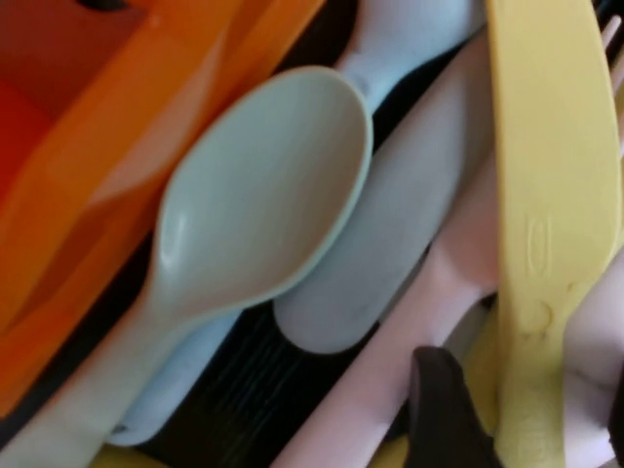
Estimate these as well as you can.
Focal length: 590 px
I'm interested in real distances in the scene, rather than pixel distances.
1. How far does the point at column 234, row 203 sit from the point at column 568, row 52?
Approx. 7.0 cm
2. need distance the point at column 486, row 127 to the point at column 399, row 451
Approx. 7.2 cm
3. Looking at this photo, what's the depth of the point at column 176, row 289?
Approx. 11.6 cm
4. Find the distance between the point at column 486, row 127 and the camera.
Approx. 12.1 cm
5. Let me know the depth of the point at column 234, row 203.
Approx. 11.5 cm
6. distance camera the point at column 399, row 451
Approx. 12.9 cm
7. Tell me which of the point at column 568, row 52 and the point at column 117, row 452 sits nearer to the lens.
The point at column 568, row 52
